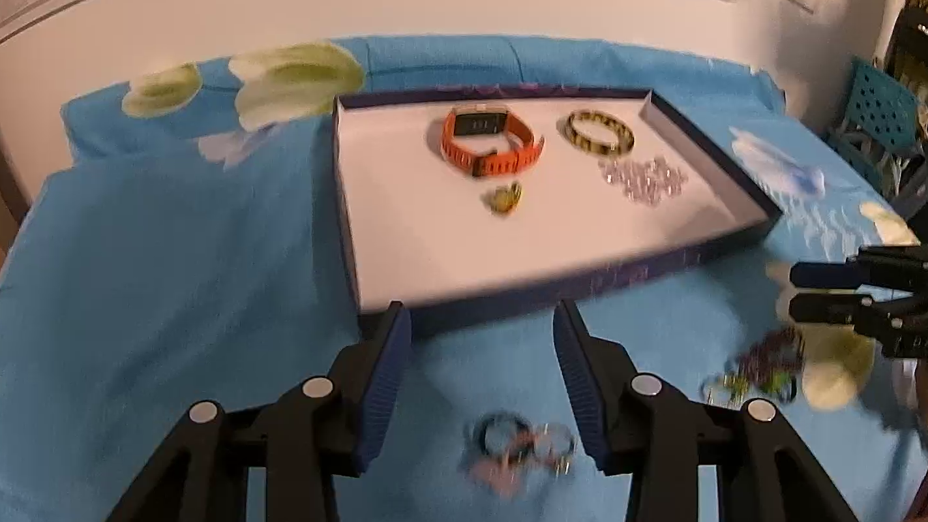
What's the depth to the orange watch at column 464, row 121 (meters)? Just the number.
0.291
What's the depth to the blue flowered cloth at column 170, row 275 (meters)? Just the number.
0.170
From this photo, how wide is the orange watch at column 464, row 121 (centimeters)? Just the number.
7.2
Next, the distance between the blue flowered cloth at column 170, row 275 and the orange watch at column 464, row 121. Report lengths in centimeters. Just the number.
22.3
